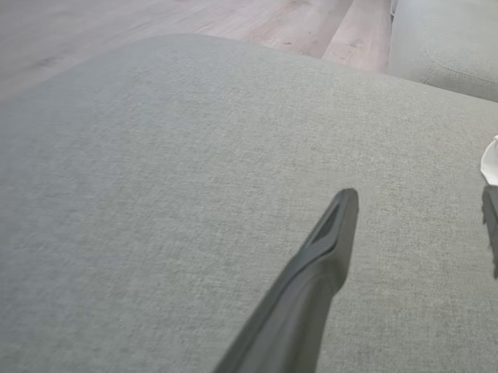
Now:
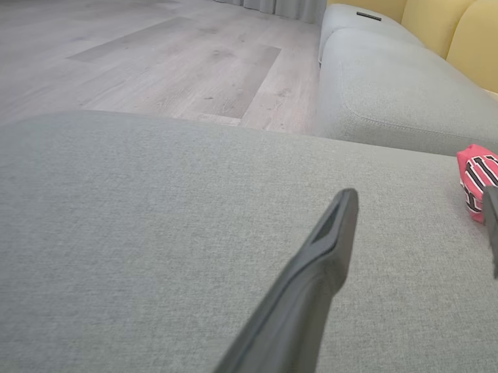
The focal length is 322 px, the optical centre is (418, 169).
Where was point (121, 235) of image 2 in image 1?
[250, 140]
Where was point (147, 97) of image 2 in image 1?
[233, 38]
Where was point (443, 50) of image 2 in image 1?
out of view
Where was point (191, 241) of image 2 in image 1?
[310, 154]
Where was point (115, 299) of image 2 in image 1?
[252, 194]
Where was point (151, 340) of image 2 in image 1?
[286, 232]
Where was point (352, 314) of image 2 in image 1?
[459, 240]
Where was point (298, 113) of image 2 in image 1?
[369, 64]
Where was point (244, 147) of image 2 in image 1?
[344, 79]
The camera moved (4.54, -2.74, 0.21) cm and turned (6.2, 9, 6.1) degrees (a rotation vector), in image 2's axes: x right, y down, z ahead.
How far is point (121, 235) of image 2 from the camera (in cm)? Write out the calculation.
Match in image 1: (250, 140)
Lens distortion: too large to triangulate
Depth ≈ 21.8 cm
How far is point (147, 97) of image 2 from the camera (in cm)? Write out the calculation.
Match in image 1: (233, 38)
Lens distortion: too large to triangulate
Depth ≈ 111.5 cm
